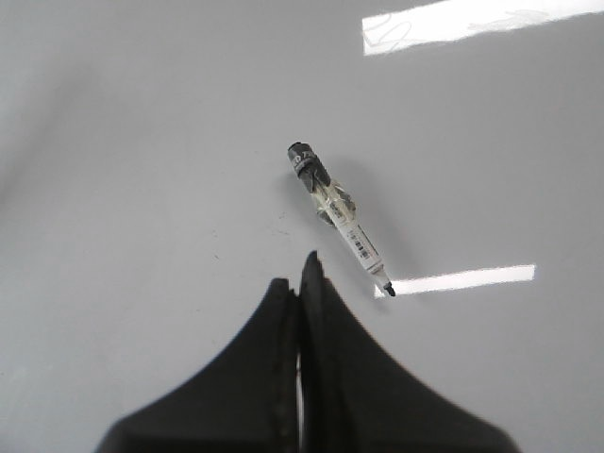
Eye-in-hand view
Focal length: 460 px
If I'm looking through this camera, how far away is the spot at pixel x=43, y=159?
16.4 in

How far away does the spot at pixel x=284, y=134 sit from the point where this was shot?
15.6 in

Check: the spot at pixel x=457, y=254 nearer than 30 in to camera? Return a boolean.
True

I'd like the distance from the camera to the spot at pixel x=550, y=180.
14.3 in

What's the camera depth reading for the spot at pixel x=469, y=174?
14.6 in

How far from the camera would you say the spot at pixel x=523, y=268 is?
13.7 in

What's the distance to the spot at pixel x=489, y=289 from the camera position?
13.7 in

